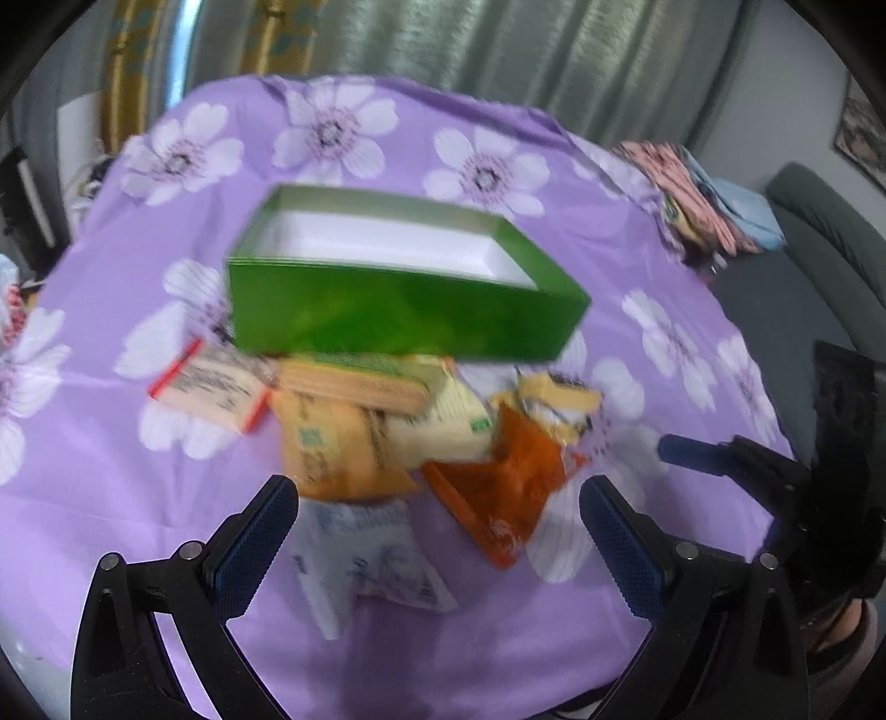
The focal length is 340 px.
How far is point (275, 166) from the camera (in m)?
0.48
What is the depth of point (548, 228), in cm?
56.4
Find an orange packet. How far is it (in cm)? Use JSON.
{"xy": [499, 498], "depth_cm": 18.0}
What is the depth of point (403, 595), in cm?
14.6
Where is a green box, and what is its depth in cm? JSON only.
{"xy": [327, 271], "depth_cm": 18.7}
